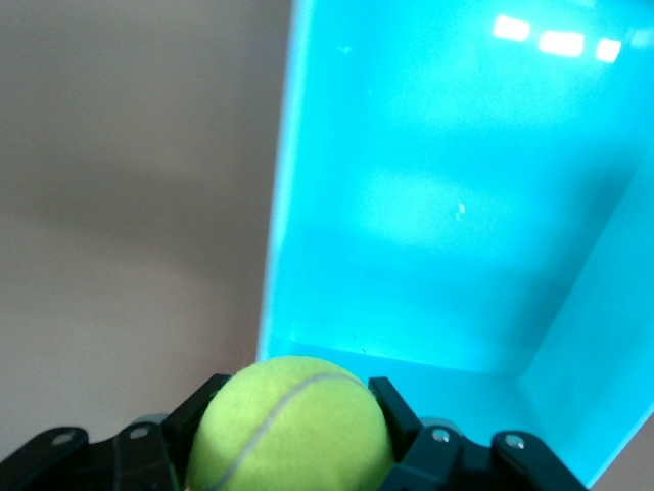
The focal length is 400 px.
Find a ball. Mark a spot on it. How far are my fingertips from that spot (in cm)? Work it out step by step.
Where the fingertips would meet: pixel (303, 391), depth ~ 16.4 cm
Ball: pixel (291, 435), depth ~ 10.4 cm
Ahead = object depth - fingertip depth = 10.4 - 16.4 = -6.0 cm
Right of the fingertips ~ 0.1 cm
Down from the fingertips ~ -1.0 cm
Straight-line distance = sqrt(ahead**2 + right**2 + down**2) = sqrt((-6.0)**2 + 0.1**2 + (-1.0)**2) = 6.1 cm
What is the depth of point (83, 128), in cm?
27.7
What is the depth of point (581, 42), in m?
0.248
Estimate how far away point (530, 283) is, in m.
0.328
